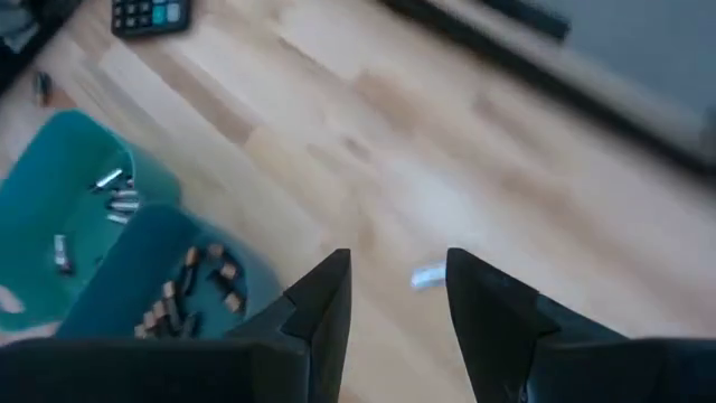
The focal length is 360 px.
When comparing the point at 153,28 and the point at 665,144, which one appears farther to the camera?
the point at 153,28

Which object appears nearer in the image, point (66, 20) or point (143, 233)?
point (143, 233)

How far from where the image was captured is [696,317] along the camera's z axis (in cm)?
27.3

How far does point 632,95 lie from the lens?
314 mm

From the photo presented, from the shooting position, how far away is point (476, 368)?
0.083m

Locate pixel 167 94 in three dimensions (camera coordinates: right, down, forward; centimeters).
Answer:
(-24.7, -14.1, 45.9)

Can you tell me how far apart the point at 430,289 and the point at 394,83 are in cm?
21.1

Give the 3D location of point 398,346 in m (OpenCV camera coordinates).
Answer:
(0.033, 0.125, 0.323)

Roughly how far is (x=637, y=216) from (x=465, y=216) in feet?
0.447

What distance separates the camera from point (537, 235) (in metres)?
0.314

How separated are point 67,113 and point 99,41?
20.8cm

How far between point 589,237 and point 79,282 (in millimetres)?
536

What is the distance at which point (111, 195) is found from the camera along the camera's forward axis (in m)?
0.433

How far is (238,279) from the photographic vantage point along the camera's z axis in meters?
0.368

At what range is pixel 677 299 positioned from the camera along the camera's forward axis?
0.278m

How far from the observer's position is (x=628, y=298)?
28.6cm

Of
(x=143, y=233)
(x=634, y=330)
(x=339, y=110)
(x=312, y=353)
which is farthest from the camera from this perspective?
(x=339, y=110)
